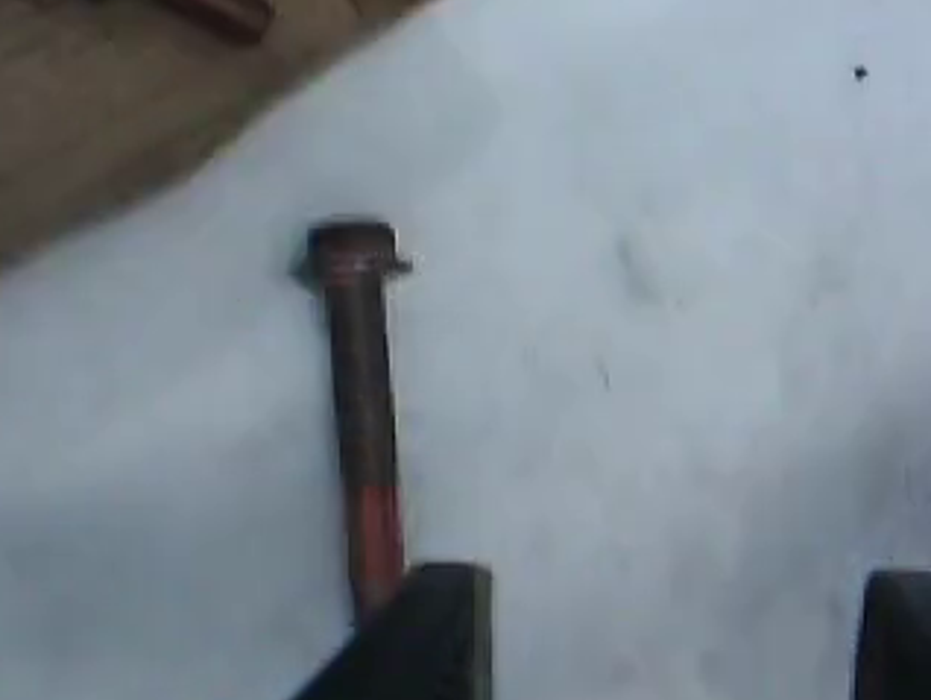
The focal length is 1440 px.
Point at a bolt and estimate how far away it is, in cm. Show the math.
Pixel: (349, 265)
Endpoints: (349, 587), (356, 220)
Size in pixels = √((356 - 349)² + (587 - 220)²) = 367 px
Real size ≈ 6.1 cm
Depth = focal length · real size / size in pixels = 1440 · 6.1 / 367 = 23.9 cm
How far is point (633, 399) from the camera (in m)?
0.280
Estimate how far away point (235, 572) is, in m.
0.232
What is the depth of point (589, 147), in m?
0.288
